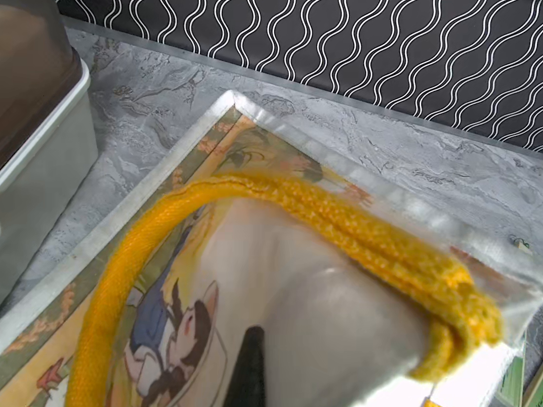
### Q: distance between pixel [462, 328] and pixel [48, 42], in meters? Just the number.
0.290

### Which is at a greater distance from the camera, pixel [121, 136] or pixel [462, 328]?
pixel [121, 136]

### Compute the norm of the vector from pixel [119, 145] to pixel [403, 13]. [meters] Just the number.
0.416

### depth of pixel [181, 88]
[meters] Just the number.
0.455

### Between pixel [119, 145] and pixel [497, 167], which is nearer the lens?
pixel [119, 145]

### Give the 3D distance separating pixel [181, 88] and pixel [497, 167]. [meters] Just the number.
0.540

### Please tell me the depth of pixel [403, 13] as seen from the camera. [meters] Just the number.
0.436

